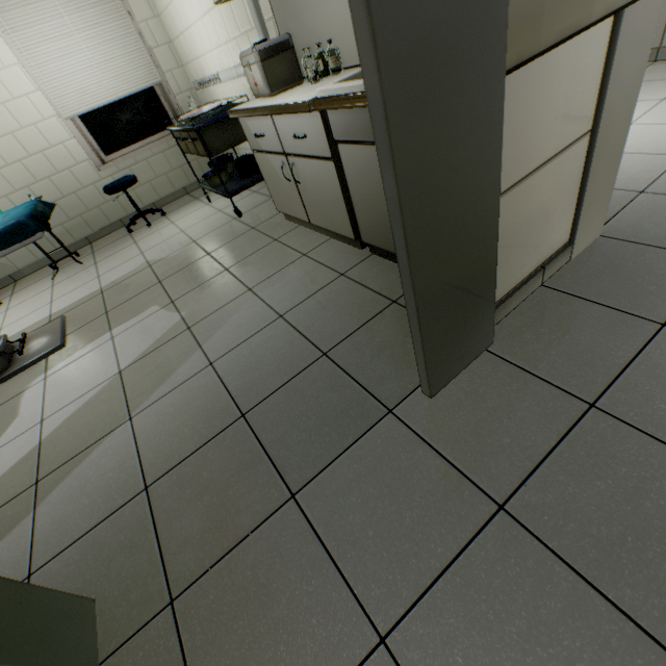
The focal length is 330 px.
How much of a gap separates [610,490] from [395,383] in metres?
0.77

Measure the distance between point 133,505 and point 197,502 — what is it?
1.03ft

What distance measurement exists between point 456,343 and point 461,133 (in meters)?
0.72

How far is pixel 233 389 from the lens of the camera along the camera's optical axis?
1.74 m

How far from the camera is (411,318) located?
1.11 meters

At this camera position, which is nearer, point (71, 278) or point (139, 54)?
point (71, 278)

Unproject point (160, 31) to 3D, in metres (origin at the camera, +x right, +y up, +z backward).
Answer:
(-2.13, 3.73, -4.12)

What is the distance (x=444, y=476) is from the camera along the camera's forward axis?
45.0 inches

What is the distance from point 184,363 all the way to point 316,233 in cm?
148

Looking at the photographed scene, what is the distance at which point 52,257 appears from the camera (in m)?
4.45

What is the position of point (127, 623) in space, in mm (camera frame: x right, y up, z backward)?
(-680, -962, -1102)

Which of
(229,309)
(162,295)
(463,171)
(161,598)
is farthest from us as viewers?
(162,295)

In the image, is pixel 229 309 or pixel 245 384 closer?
pixel 245 384

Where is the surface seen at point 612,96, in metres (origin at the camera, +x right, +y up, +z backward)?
(1.05, 0.89, -1.25)

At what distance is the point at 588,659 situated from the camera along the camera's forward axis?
77 cm

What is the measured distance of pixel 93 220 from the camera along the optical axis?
4.54 metres

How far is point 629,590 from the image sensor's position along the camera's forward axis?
2.72ft

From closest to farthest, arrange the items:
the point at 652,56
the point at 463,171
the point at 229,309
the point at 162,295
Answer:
the point at 463,171 → the point at 229,309 → the point at 162,295 → the point at 652,56

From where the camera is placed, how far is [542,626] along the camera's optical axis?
2.72ft

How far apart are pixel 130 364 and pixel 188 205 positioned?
124 inches

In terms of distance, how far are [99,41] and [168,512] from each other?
5.20 m

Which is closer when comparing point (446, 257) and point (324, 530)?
point (446, 257)

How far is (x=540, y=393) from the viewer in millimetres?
1252
